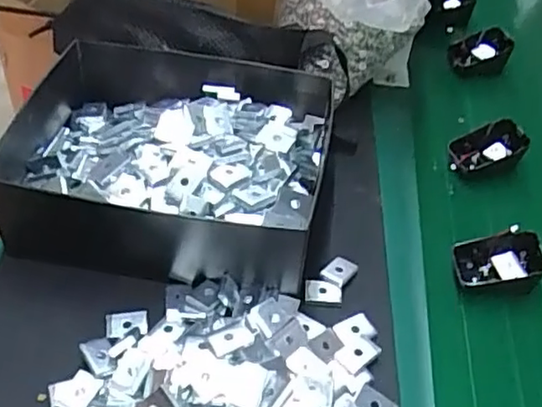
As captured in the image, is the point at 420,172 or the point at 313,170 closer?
the point at 313,170

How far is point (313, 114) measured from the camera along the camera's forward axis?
0.551 m

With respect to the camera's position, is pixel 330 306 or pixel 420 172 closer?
pixel 330 306

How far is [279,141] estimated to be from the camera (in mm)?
494

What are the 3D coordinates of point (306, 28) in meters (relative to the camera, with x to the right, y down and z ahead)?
(0.033, -0.165, 0.612)

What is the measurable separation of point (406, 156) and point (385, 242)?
12.6 centimetres

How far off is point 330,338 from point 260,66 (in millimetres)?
241

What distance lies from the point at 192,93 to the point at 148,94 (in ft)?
0.138

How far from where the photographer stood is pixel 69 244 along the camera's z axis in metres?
0.488

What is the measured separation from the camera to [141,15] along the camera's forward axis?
606 mm

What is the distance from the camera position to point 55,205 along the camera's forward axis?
17.78 inches

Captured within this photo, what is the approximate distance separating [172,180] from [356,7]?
0.229 m

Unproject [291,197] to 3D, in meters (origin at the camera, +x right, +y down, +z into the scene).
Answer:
(0.016, -0.005, 0.479)

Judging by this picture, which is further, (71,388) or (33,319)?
(33,319)

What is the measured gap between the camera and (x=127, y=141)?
0.518 meters

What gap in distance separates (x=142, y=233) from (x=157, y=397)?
0.378ft

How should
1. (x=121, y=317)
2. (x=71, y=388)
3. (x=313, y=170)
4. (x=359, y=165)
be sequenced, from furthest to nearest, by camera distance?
(x=359, y=165) > (x=313, y=170) > (x=121, y=317) > (x=71, y=388)

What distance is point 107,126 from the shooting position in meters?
0.559

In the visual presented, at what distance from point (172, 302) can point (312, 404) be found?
129 mm

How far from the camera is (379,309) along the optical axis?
0.483m

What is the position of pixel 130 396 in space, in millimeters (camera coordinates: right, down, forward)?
(-91, 124, 418)

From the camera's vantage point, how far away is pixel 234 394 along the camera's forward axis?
1.342 ft

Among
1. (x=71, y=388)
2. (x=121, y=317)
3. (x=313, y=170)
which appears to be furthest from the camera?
(x=313, y=170)
